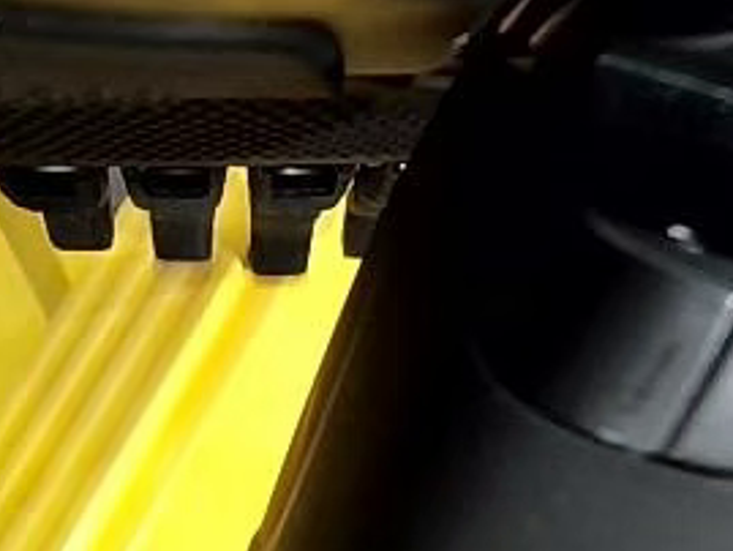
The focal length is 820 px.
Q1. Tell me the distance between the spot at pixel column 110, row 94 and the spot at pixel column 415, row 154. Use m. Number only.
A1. 0.027

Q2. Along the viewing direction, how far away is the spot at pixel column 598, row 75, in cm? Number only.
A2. 5.4

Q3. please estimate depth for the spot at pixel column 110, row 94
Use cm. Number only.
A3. 6.9

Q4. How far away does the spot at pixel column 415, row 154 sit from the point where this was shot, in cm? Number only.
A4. 6.3

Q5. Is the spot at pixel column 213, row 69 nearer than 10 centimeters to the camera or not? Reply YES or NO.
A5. YES

